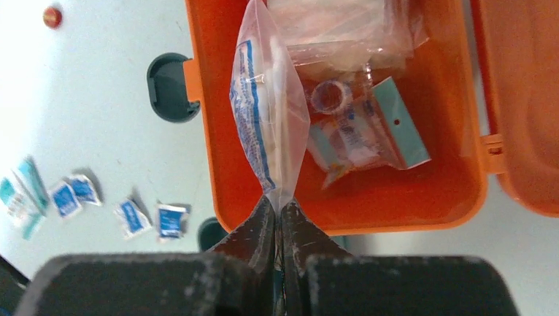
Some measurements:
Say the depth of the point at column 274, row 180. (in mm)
I'd say 132 mm.
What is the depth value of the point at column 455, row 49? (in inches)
6.5 in.
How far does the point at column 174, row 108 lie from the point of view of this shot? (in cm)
Approximately 21.8 cm.
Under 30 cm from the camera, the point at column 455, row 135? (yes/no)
Yes.
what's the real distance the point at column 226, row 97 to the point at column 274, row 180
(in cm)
It's about 11.2 cm.
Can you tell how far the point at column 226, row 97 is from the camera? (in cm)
It's roughly 22.4 cm from the lens.
